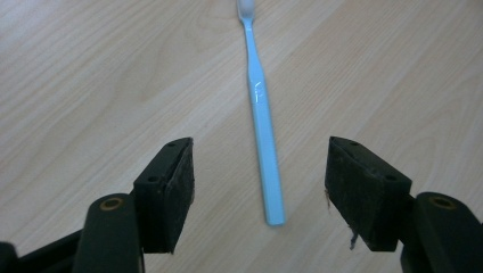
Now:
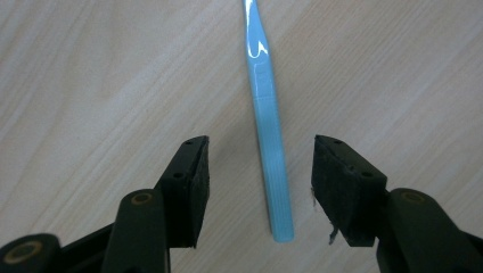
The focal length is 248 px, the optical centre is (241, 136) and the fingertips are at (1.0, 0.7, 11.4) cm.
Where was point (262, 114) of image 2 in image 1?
[259, 117]
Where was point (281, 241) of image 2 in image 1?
[275, 226]
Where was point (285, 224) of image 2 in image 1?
[277, 210]
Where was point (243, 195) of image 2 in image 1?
[241, 183]
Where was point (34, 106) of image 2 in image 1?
[89, 101]
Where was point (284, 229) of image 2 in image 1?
[276, 214]
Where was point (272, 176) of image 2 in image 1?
[267, 168]
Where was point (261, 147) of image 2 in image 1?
[258, 144]
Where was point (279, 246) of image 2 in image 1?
[273, 235]
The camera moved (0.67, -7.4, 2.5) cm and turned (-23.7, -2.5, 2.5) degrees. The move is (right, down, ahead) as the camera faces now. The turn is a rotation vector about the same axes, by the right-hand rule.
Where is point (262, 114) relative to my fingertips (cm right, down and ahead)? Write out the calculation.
Same point in image 1: (259, 117)
Lens distortion: small
With the camera's turn undone = (259, 117) rotated by (23.7, 2.5, -2.5) degrees = (270, 2)
Disparity in y = 2 - 114 = -112 px
Pixels from centre = 2 - 136 = -134 px
Depth = (focal length · move down - pixels from centre · move ahead) / disparity = (248 · (-7.4) - (-134) · 2.5) / (-112) = (-1835.2 - (-335)) / (-112) = -1500.2 / (-112) = 13.4 cm
Right of the camera = (x - centre x) · depth / focal length = (262 - 241) · 13.4 / 248 = 1.1 cm
Down from the camera = (y - centre y) · depth / focal length = (114 - 136) · 13.4 / 248 = -1.2 cm
From the fingertips = (right, down, depth) - fingertips = (1.1, -1.2, 13.4) - (1.0, 0.7, 11.4) = (0.1, -1.9, 2.0) cm
If I closed now, would that point be between the fingertips? no
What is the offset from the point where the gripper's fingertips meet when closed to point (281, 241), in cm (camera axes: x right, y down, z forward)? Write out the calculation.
Same point in image 1: (275, 226)
Lens distortion: small
With the camera's turn undone = (275, 226) rotated by (23.7, 2.5, -2.5) degrees = (285, 118)
Disparity in y = 118 - 241 = -123 px
Pixels from centre = 118 - 136 = -18 px
Depth = (focal length · move down - pixels from centre · move ahead) / disparity = (248 · (-7.4) - (-18) · 2.5) / (-123) = (-1835.2 - (-45)) / (-123) = -1790.2 / (-123) = 14.6 cm
Right of the camera = (x - centre x) · depth / focal length = (281 - 241) · 14.6 / 248 = 2.4 cm
Down from the camera = (y - centre y) · depth / focal length = (241 - 136) · 14.6 / 248 = 6.2 cm
From the fingertips = (right, down, depth) - fingertips = (2.4, 6.2, 14.6) - (1.0, 0.7, 11.4) = (1.4, 5.5, 3.2) cm
If I closed now, would that point be between the fingertips? no
